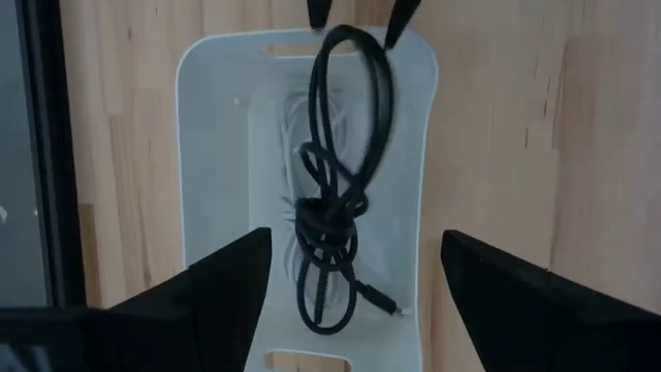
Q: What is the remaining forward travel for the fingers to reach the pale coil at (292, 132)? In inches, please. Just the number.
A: 5.9
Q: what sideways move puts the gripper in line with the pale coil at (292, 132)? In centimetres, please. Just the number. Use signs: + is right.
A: -4.0
